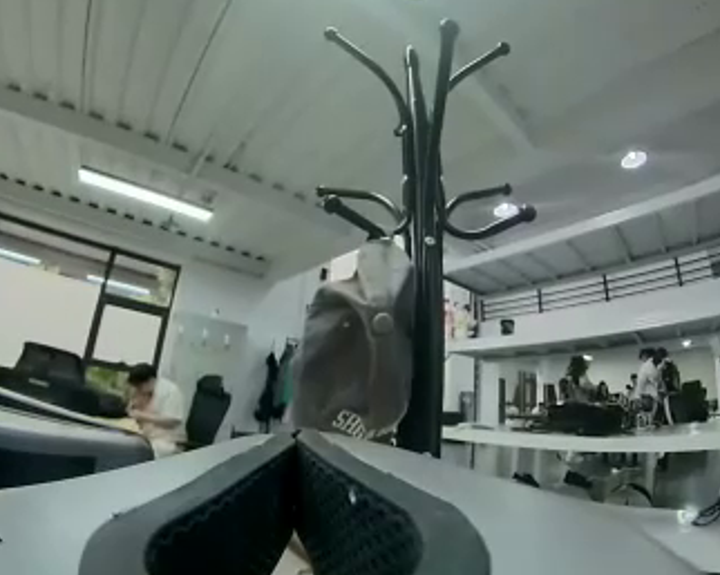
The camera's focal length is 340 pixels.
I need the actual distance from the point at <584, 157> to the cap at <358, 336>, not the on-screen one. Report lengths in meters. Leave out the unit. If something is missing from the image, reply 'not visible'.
2.56
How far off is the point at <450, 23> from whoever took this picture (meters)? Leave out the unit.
0.29
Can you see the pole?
Yes
